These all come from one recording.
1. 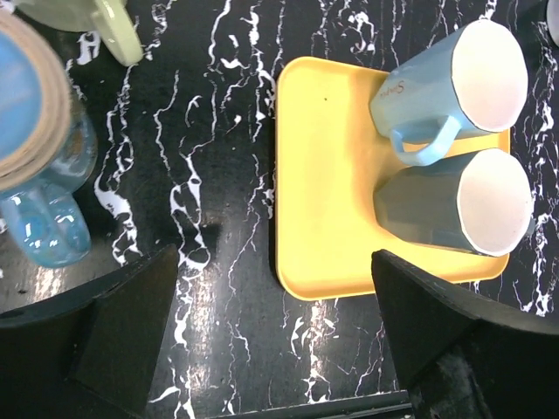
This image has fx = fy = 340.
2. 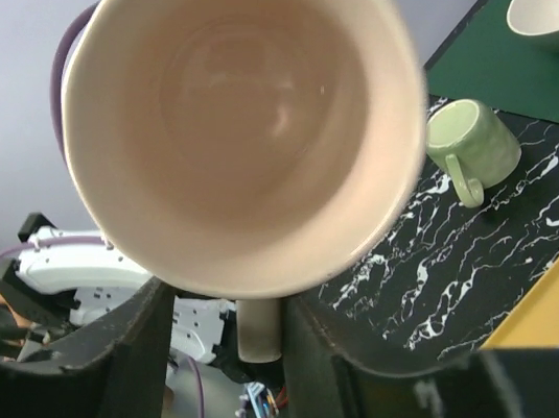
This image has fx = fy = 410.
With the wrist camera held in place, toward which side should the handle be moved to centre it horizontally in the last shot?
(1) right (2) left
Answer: 2
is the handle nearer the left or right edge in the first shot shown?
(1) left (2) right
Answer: 2
